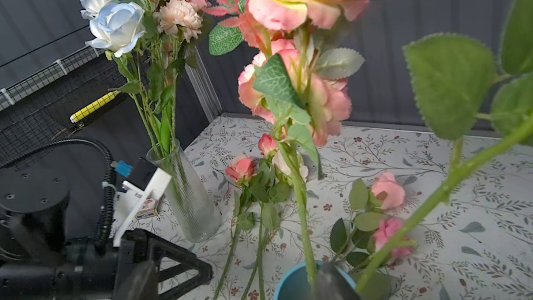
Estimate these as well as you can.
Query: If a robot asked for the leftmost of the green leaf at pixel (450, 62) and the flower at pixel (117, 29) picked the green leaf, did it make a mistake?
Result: yes
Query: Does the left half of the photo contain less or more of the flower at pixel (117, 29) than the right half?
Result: more
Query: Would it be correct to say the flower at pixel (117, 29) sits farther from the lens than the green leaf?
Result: yes
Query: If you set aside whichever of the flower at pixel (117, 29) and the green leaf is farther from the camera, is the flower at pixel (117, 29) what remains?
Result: no
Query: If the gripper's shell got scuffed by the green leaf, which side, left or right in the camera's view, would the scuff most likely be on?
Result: right
